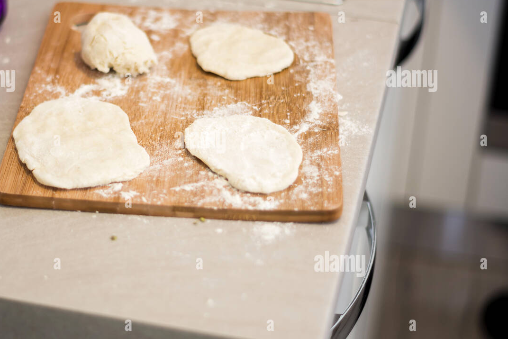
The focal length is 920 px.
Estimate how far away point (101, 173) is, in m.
0.750
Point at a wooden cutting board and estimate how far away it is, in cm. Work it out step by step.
Position in the image: (187, 104)
Edges: (17, 116), (337, 121)
Size in the image = √((337 - 17)² + (121 - 116)²) = 320 px
True size ≈ 29.0 cm
Depth = focal length · true size / size in the image = 920 · 29.0 / 320 = 83.4 cm
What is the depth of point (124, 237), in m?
0.722
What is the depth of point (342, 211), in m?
0.751
